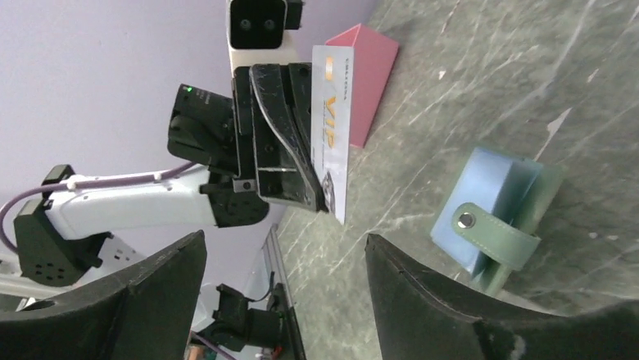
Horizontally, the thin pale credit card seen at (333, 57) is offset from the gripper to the right.
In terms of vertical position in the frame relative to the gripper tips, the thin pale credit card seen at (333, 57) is further up.
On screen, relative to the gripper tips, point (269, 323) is lower.
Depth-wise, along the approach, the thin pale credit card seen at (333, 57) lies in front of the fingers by 8.0 cm.
